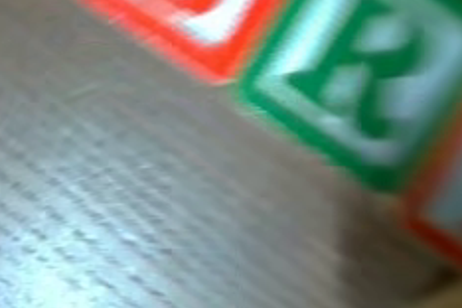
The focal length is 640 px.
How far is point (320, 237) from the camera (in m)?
0.131
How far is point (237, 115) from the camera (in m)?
0.128
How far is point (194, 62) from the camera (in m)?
0.097
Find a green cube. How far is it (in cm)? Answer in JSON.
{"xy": [382, 44], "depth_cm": 9.2}
